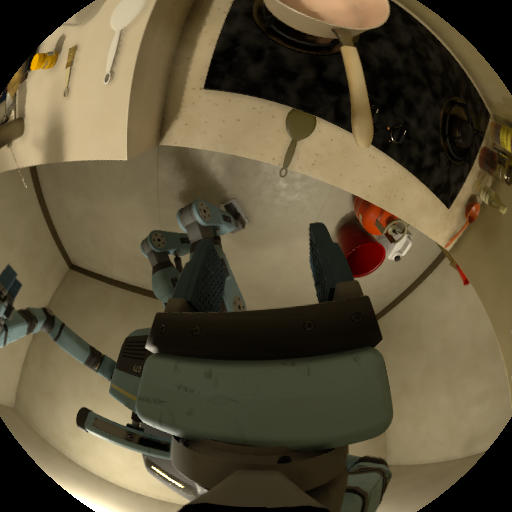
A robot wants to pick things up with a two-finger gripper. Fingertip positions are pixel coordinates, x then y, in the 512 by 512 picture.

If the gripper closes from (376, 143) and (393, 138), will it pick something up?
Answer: No

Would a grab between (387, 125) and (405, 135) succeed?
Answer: Yes

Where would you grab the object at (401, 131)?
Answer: [[391, 146], [401, 121]]

